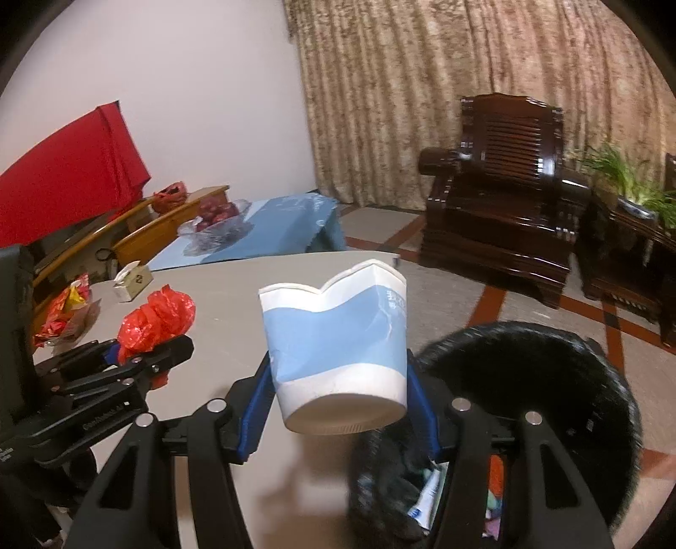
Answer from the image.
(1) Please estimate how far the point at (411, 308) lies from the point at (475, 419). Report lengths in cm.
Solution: About 110.4 centimetres
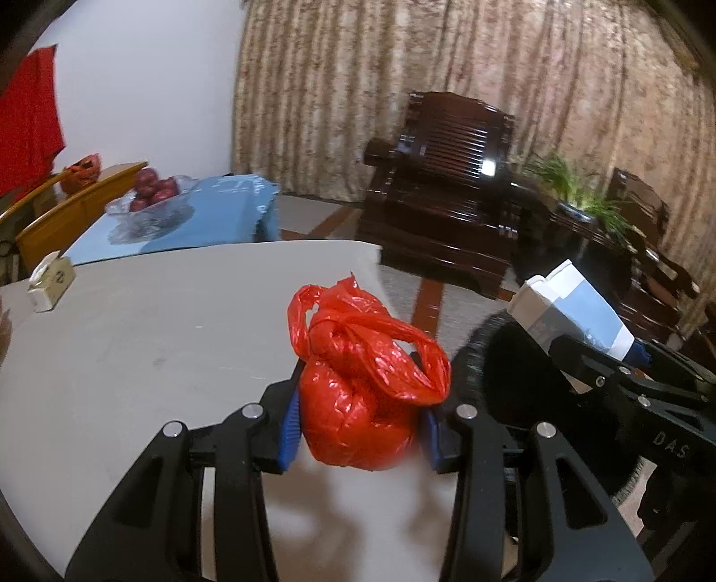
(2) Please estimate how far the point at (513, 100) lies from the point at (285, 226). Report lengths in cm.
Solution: About 181.7 centimetres
